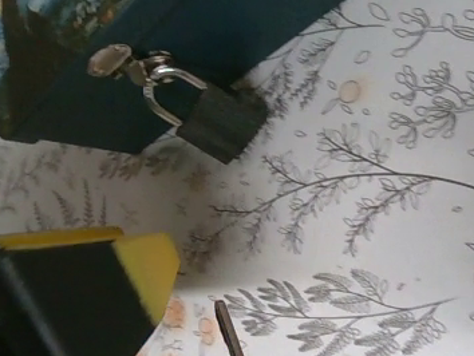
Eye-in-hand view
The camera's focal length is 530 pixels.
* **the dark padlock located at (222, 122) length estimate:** 2.0 inches.
